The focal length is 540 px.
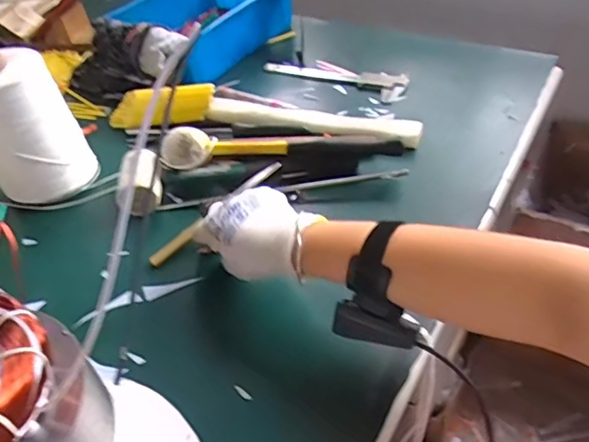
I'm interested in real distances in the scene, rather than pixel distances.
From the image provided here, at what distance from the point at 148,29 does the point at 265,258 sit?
0.502 meters

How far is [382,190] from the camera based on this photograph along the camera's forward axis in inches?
24.63

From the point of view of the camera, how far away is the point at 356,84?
32.23 inches

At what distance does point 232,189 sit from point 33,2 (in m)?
0.813

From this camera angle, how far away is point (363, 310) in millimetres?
440

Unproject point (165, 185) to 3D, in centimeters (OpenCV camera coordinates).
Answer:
(-15.6, -4.3, 65.4)

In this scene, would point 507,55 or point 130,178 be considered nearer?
point 130,178

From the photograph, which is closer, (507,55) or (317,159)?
(317,159)

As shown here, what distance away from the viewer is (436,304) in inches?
15.16

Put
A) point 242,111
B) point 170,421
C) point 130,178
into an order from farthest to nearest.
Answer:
point 242,111 > point 130,178 > point 170,421

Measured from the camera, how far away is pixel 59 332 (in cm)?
33.2

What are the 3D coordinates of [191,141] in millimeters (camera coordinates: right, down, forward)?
(-122, -93, 637)

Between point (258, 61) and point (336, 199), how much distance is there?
1.342 feet

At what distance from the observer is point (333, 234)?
432mm

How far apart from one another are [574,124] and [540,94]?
0.547 metres

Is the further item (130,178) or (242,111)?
(242,111)

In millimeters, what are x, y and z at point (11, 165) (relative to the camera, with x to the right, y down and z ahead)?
(-338, -66, 647)

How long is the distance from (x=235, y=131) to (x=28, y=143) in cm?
25.3

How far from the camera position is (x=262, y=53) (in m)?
0.945

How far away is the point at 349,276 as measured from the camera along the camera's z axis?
1.385 feet

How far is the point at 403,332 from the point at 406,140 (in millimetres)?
314

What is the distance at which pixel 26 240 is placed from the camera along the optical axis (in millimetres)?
627

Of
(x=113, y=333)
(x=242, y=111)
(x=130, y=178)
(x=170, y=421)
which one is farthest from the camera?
(x=242, y=111)
